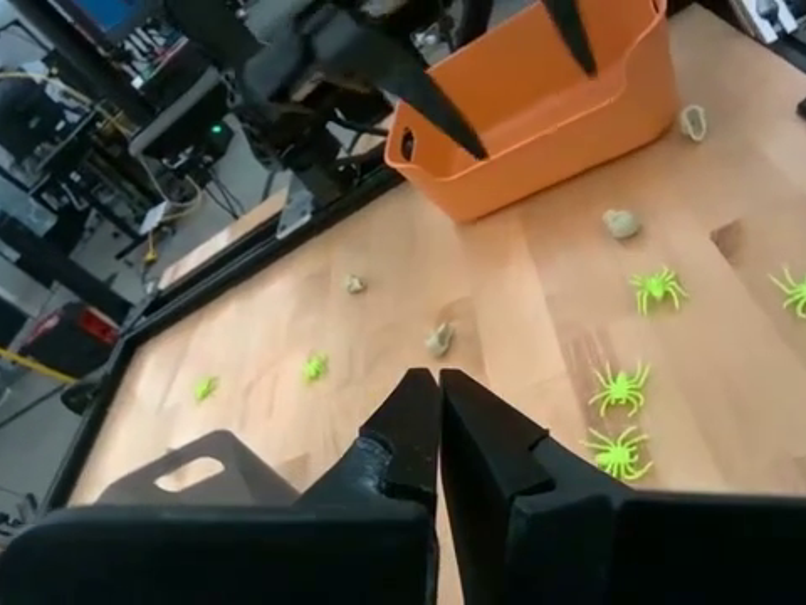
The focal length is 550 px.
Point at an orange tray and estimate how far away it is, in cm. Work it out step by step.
Pixel: (568, 131)
Opposite edges: (388, 163), (667, 40)
Apparent size = sqrt((667 - 388)^2 + (163 - 40)^2) = 305 px
Real size: about 19.8 cm
Depth = focal length * real size / apparent size = 550 * 19.8 / 305 = 35.7 cm
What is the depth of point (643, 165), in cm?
36.1
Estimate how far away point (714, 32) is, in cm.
40.4
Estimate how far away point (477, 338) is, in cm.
35.6
